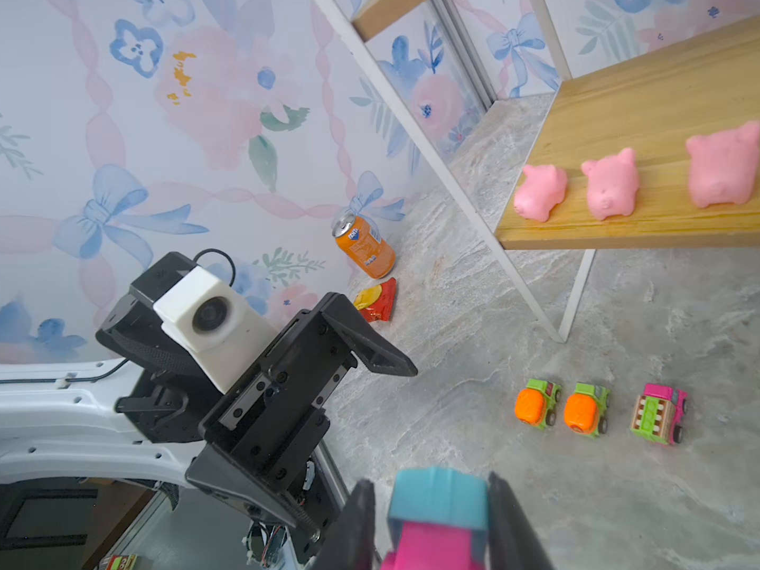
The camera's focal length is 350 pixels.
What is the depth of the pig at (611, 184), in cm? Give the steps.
Actual size: about 3.8 cm
Endpoints: (607, 156), (617, 214)
Size in the image = sqrt((617 - 607)^2 + (214 - 156)^2) = 59 px
Depth = focal length * actual size / size in the image = 350 * 3.8 / 59 = 22.5 cm
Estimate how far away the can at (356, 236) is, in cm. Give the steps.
Actual size: about 13.1 cm
Endpoints: (335, 217), (390, 269)
Size in the image = sqrt((390 - 335)^2 + (269 - 217)^2) = 76 px
Depth = focal length * actual size / size in the image = 350 * 13.1 / 76 = 60.3 cm
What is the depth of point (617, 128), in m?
0.283
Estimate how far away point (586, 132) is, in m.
0.302
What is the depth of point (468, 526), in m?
0.084
